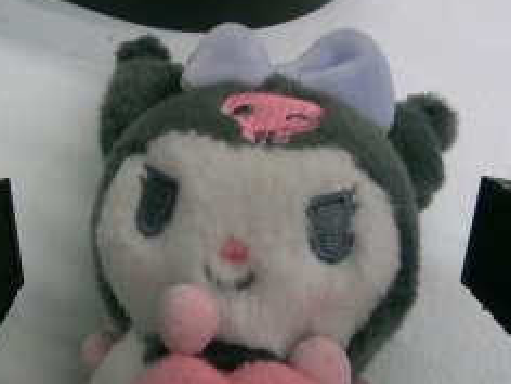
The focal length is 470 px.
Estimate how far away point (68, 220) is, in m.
0.13
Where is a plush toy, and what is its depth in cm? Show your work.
Position in the image: (276, 172)
Opposite edges: (93, 224), (417, 250)
Apparent span = sqrt((417 - 93)^2 + (250 - 224)^2) = 325 px
Real span ≈ 5.5 cm
Depth = focal length * real span / apparent span = 470 * 5.5 / 325 = 8.0 cm
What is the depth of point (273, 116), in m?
0.08
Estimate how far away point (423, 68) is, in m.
0.16
